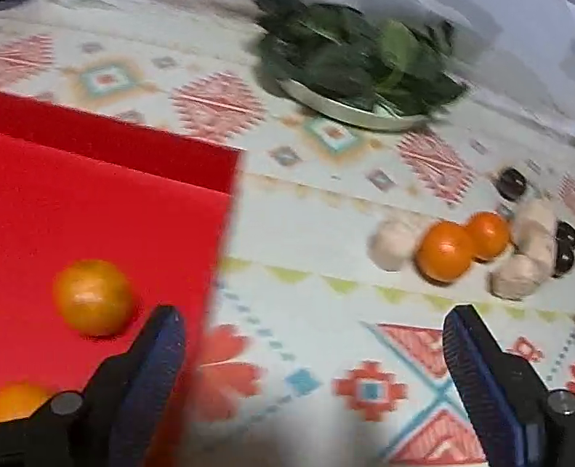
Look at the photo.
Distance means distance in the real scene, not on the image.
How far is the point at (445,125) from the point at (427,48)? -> 86 mm.
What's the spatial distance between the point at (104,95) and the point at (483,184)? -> 312 mm.
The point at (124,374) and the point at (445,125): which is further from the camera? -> The point at (445,125).
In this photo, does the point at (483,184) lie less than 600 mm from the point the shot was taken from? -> Yes.
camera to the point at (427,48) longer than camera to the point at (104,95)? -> Yes.
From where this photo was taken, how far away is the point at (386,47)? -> 343 mm.
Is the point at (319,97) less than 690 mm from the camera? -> Yes.
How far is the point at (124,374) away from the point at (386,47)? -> 338 mm.
